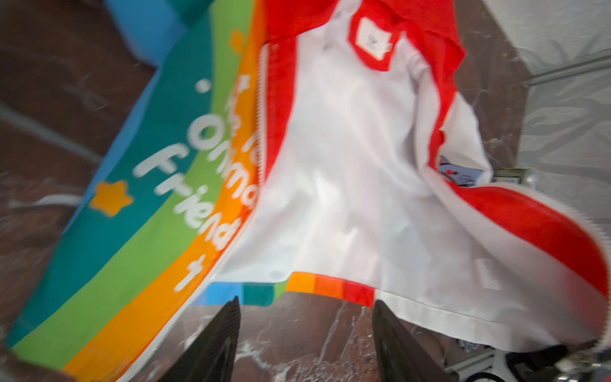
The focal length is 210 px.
**Compared with the spot at (408, 135), is the spot at (231, 292) farther from the camera? (Y/N)**
N.

**Please tell me the depth of the spot at (253, 292) as seen from the camera.**
230 millimetres.

**Check: the spot at (388, 127) nearer than 700 millimetres to camera? (Y/N)**
Y.

